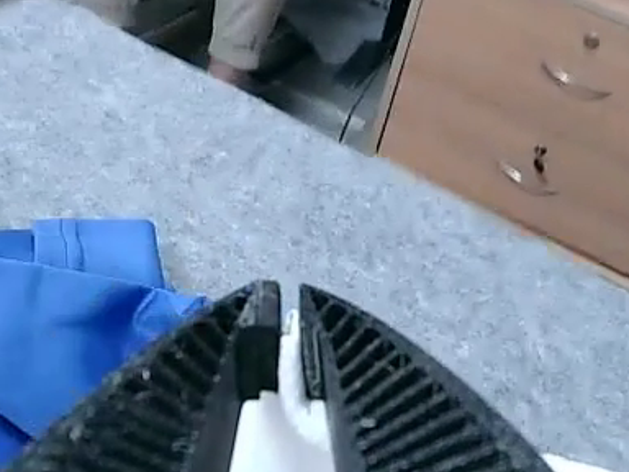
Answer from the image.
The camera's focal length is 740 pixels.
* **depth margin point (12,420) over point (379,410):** 0.209 m
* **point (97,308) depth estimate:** 0.337 m
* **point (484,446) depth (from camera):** 0.091 m
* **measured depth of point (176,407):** 0.099 m
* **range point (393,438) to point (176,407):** 0.028 m
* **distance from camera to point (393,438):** 0.093 m
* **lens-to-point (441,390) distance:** 0.100 m
